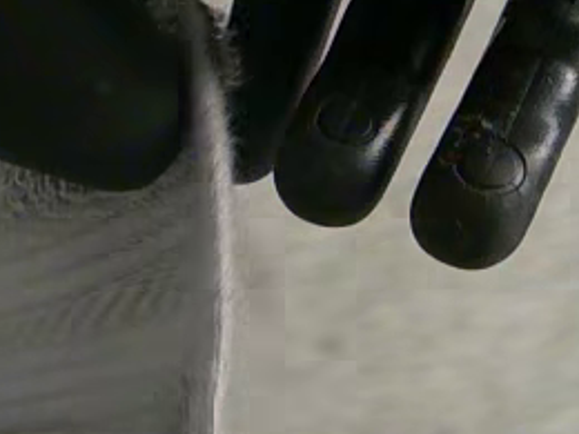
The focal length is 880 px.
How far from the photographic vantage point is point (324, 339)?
60.3cm

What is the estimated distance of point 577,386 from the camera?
2.128 ft

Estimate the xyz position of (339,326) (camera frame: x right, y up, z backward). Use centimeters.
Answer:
(3.3, -7.5, -60.7)

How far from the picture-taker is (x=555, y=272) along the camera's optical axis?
25.86 inches

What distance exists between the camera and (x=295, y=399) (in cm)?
59.2

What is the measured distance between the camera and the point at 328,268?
2.001 ft

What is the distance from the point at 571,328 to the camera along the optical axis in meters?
0.65

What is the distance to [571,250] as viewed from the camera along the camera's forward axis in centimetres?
66.3

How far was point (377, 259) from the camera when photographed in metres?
0.62

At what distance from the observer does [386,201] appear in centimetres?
63.0
